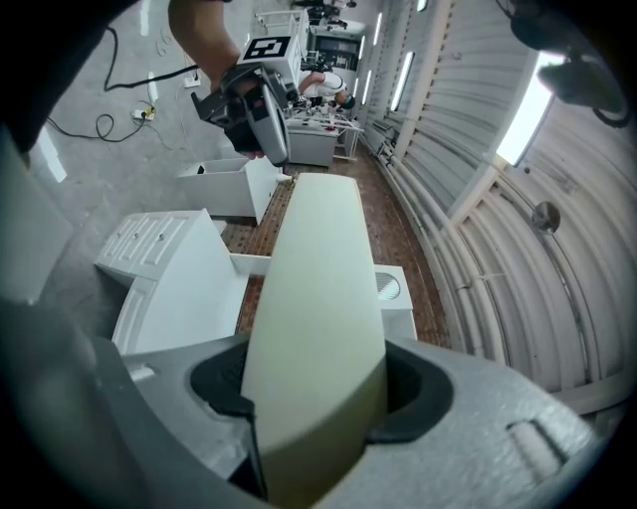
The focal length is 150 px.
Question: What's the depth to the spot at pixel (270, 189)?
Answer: About 173.6 centimeters.

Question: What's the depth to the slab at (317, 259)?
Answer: About 10.0 centimeters.

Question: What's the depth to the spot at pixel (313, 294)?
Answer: About 8.8 centimeters.

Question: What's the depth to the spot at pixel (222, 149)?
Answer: About 151.3 centimeters.

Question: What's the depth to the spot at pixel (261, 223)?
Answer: About 157.7 centimeters.

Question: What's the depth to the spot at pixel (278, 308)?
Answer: About 8.2 centimeters.

